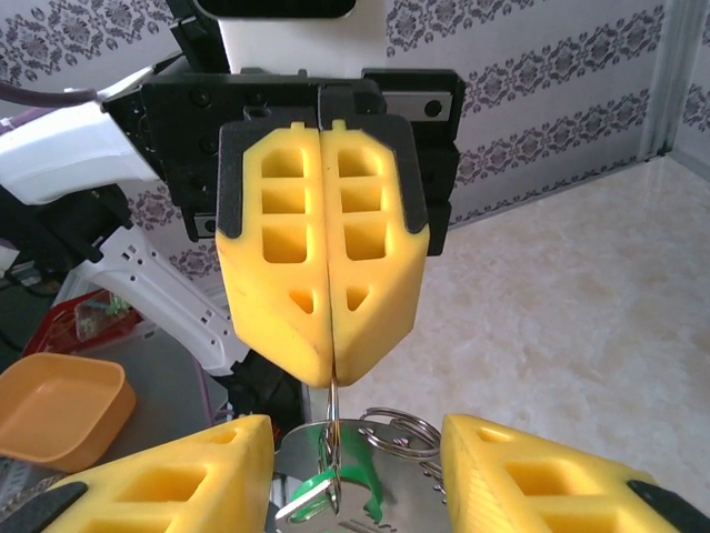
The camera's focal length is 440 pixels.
Q: what depth is the point at (535, 369) at
A: 561 mm
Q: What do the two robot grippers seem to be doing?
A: Handling a bunch of keys
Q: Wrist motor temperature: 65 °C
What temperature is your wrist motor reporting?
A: 65 °C
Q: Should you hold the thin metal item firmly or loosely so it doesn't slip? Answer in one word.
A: Firmly
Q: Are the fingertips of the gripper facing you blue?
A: No, they're yellow
